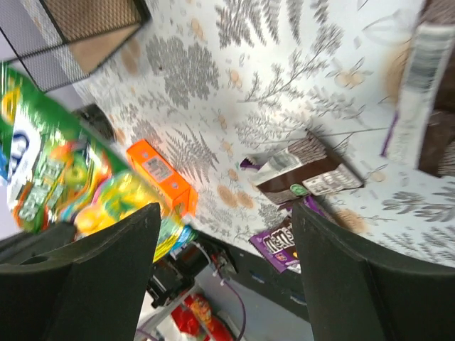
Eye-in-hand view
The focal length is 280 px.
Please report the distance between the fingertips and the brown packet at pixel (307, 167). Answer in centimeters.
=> Approximately 10.8 centimeters
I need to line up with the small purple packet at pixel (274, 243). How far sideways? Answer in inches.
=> 2.2 inches to the right
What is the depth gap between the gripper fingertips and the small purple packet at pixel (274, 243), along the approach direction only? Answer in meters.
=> Approximately 0.071 meters
